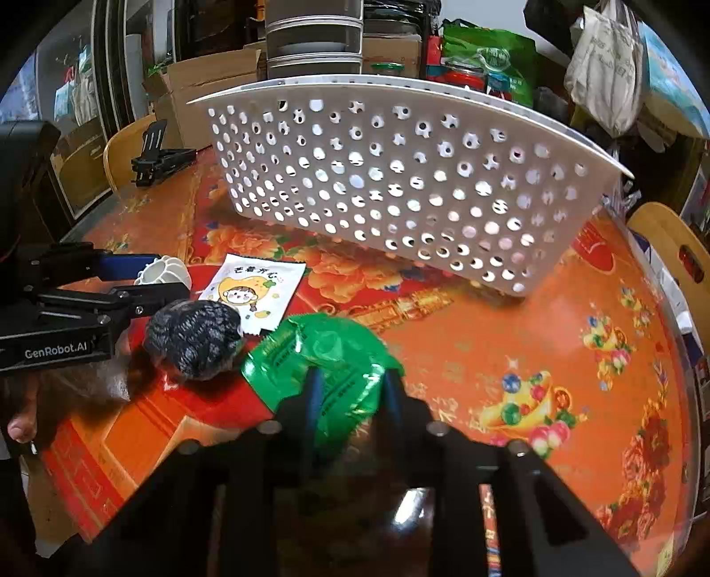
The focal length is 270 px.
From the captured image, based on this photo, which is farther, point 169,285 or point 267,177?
point 267,177

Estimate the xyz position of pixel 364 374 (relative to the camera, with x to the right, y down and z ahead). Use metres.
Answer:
(0.006, 0.031, 0.119)

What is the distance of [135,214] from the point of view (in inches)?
10.60

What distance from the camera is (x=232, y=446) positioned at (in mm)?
69

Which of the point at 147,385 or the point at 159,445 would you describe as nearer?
the point at 159,445

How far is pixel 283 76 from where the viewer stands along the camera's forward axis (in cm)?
45.3

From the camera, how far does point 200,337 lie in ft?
0.36

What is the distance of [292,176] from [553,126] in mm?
263

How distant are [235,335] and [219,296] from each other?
5.4 centimetres

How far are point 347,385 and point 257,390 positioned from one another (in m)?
0.05

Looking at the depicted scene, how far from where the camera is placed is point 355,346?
128mm

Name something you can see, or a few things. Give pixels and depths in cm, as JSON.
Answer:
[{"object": "cup", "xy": [162, 271], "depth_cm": 15.4}, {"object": "white sachet", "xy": [253, 291], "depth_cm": 16.6}, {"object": "green packet", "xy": [324, 360], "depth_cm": 12.6}]

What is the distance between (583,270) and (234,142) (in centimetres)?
34.1

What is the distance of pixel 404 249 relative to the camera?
0.18 metres

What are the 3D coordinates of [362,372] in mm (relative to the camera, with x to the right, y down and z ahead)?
(5, 30, 120)

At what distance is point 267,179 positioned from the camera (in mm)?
174

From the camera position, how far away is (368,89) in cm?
9.9

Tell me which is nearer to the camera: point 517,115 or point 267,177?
point 517,115
